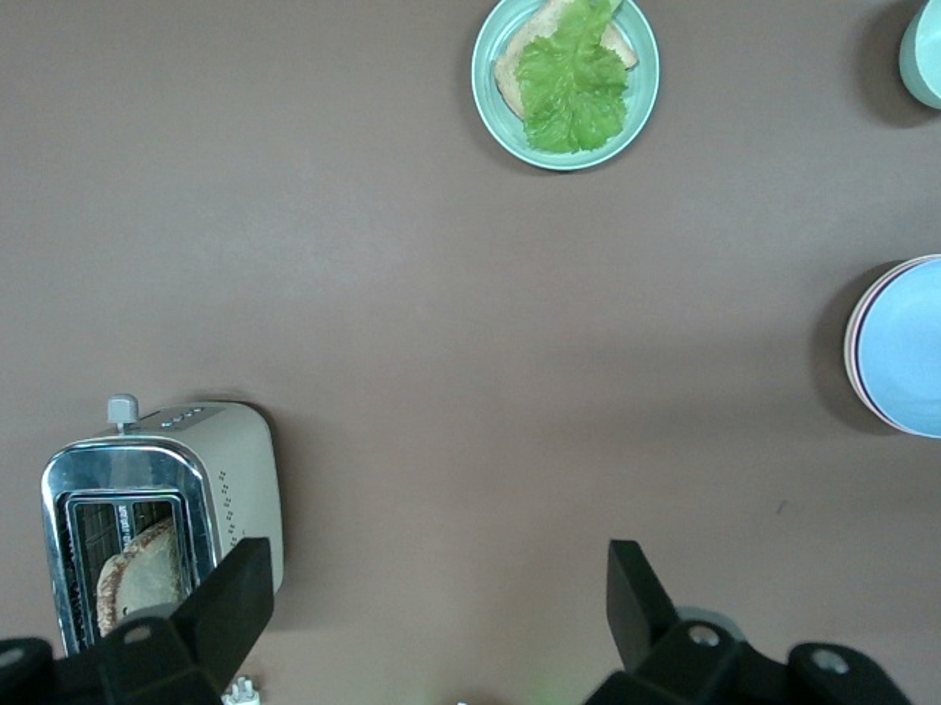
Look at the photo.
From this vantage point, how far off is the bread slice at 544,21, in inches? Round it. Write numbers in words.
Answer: twenty-four inches
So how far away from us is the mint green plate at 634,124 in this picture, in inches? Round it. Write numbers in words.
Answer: twenty-four inches
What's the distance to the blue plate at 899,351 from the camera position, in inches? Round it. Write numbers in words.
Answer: twenty-five inches
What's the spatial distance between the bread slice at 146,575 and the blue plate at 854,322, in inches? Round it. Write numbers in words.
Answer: thirty inches
